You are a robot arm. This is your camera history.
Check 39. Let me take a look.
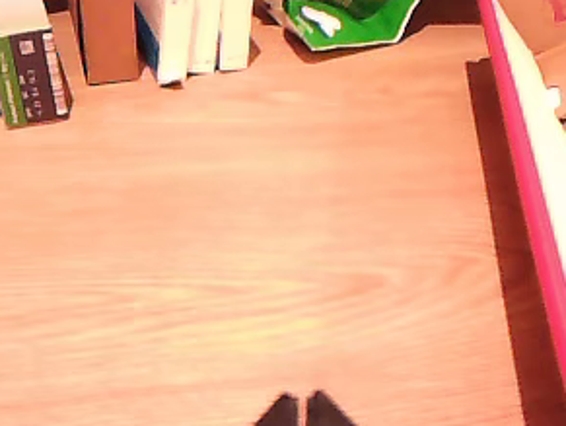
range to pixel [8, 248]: 366 millimetres
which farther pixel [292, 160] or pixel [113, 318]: Pixel [292, 160]
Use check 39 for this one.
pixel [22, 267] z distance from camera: 355 millimetres
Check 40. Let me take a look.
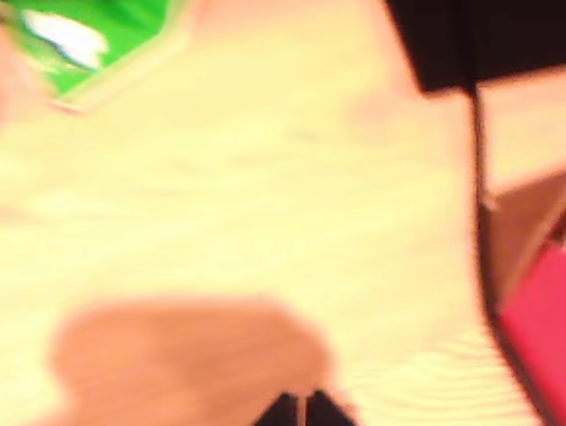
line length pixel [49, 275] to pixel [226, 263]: 71 millimetres
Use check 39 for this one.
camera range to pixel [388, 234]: 368 millimetres
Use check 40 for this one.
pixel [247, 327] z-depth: 343 millimetres
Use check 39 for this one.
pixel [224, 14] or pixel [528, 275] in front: Pixel [528, 275]
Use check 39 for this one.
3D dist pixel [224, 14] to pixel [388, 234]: 184 millimetres
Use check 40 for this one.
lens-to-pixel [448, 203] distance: 372 millimetres
